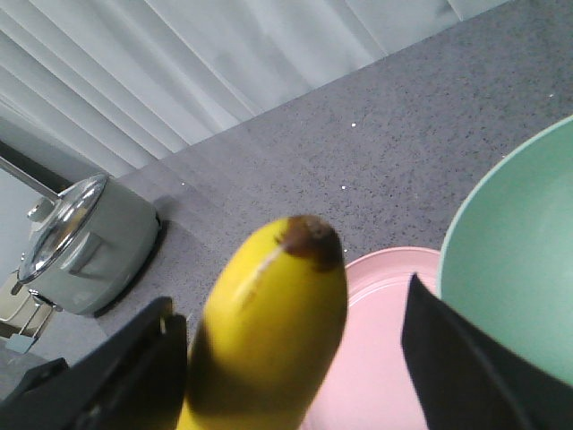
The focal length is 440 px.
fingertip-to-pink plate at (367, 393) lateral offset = Right 2.4 in
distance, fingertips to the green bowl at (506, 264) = 8.0 in
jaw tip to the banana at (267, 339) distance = 0.7 in
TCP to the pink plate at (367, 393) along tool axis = 6.9 in
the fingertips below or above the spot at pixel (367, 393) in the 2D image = Above
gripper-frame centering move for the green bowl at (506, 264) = Right 5.2 in and down 2.3 in
